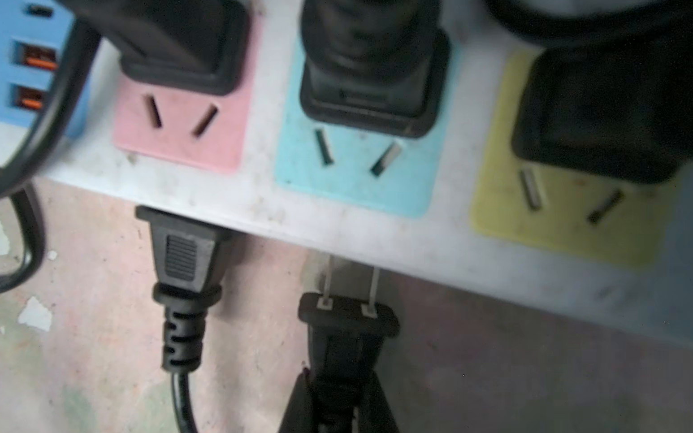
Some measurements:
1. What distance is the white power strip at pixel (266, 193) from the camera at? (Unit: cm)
6.8 centimetres.
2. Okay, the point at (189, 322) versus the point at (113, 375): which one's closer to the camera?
The point at (189, 322).
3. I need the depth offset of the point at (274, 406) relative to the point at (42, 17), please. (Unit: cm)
3.8 centimetres.
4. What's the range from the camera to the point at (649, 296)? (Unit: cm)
6.3 centimetres.
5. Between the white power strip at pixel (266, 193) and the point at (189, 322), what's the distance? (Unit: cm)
4.9 centimetres.
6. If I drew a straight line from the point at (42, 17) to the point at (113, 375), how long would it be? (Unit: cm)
11.3 centimetres.
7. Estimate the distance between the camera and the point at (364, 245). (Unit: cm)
6.7 centimetres.
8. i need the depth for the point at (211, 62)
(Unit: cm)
6.0 centimetres.
